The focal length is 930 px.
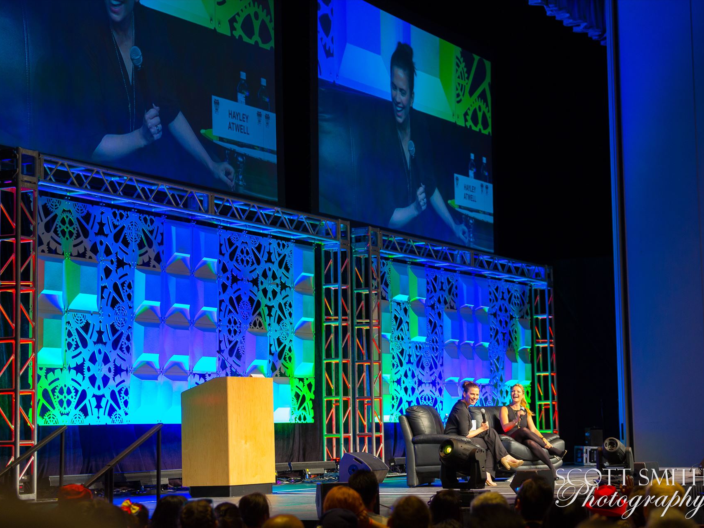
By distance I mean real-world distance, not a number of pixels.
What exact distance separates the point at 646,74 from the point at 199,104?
475cm

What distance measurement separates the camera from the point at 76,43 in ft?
28.7

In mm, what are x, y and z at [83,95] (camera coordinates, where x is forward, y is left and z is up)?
(8763, 2534, 1584)

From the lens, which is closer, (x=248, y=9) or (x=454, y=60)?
(x=248, y=9)

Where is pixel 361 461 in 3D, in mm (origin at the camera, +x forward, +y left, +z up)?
(6985, -71, -1479)

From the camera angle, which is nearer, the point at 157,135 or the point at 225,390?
the point at 225,390

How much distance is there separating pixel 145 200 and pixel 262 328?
7.92ft

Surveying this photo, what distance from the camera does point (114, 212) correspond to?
30.0 ft

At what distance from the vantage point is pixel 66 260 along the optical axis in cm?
858

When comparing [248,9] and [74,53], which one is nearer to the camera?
[74,53]

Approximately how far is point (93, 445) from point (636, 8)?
6.10m

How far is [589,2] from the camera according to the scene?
10.5 meters

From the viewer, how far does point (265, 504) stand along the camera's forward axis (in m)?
3.32

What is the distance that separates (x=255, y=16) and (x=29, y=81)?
328 centimetres

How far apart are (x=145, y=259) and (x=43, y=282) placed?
1245 millimetres

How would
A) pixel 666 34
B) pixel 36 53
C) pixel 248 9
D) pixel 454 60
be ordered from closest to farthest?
pixel 666 34 → pixel 36 53 → pixel 248 9 → pixel 454 60

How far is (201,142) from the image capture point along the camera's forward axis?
988 centimetres

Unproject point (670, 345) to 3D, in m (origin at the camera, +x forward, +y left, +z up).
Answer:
(6.87, -2.34, -0.60)

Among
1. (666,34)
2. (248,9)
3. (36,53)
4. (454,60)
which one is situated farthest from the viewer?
(454,60)

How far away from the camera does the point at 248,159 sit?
1041cm

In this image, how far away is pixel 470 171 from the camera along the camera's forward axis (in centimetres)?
1408

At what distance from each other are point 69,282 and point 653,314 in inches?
202

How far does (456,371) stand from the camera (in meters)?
13.5
